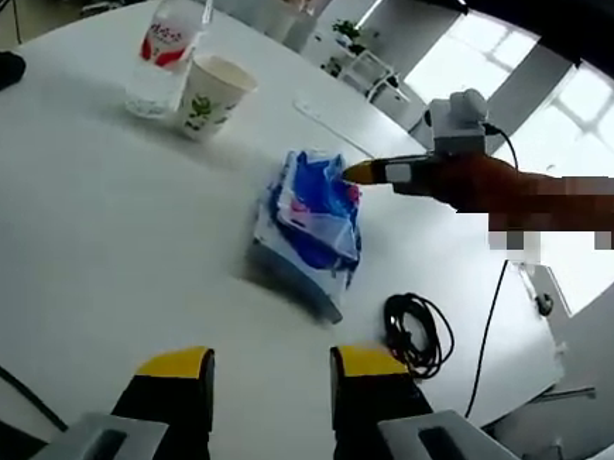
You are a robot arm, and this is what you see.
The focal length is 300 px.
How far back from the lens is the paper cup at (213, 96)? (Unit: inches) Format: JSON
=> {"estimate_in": 10.0}
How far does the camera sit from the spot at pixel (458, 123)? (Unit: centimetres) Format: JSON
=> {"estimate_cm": 27.8}
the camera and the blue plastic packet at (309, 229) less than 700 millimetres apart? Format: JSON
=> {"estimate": true}
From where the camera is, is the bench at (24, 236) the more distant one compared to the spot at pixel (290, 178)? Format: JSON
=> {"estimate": false}
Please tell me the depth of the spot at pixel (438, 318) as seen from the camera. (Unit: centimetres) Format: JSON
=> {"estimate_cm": 39.4}
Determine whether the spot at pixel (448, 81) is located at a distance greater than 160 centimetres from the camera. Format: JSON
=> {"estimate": true}
